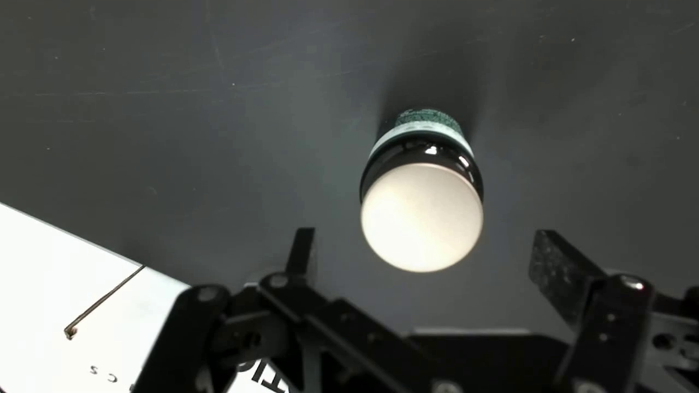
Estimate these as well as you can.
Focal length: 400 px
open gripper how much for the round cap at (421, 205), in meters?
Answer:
0.053 meters
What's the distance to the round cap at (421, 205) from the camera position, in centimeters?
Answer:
17.5 centimeters
